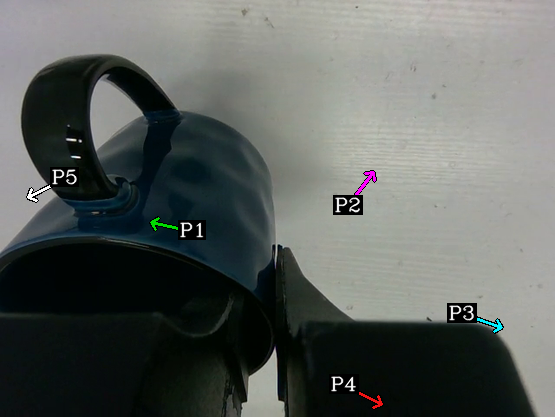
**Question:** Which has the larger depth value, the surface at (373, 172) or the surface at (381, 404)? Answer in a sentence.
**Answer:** Between the surface at (373, 172) and the surface at (381, 404), the one lying at greater depth is the surface at (373, 172).

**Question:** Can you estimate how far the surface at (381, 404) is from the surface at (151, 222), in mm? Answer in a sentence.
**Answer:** The distance separating the surface at (151, 222) and the surface at (381, 404) is roughly 77 mm.

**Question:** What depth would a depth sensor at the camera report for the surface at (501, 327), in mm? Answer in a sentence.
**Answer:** The distance between the lens and the surface at (501, 327) is 236 mm.

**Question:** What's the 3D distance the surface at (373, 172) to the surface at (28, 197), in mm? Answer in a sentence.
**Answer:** Going straight from the surface at (373, 172) to the surface at (28, 197) covers 218 mm.

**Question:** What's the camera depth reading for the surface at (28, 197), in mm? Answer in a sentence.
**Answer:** The surface at (28, 197) is at a depth of 216 mm.

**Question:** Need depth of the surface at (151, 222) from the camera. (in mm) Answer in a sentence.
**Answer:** The surface at (151, 222) sits 91 mm from the camera.

